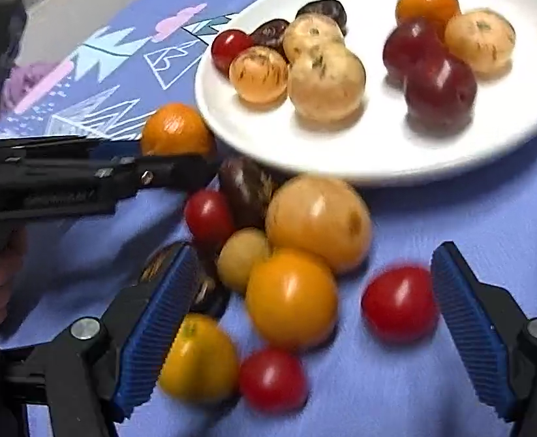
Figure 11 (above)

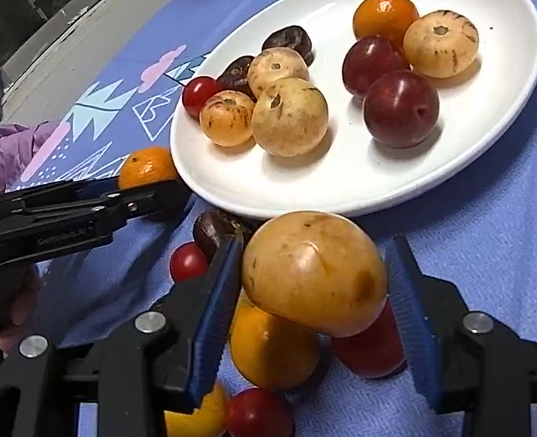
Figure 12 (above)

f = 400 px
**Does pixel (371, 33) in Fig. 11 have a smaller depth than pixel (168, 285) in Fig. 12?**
No.

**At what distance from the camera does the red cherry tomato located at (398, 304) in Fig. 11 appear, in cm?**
13.9 cm.

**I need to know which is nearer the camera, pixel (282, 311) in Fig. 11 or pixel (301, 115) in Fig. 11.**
Pixel (282, 311) in Fig. 11.

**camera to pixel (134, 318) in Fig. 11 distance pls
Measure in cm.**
8.4 cm.

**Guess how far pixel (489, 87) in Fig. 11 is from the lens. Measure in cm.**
20.8 cm.

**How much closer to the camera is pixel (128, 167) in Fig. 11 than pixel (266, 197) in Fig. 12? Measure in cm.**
4.7 cm.

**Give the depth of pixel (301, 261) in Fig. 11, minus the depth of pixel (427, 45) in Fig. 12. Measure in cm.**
-4.6 cm.

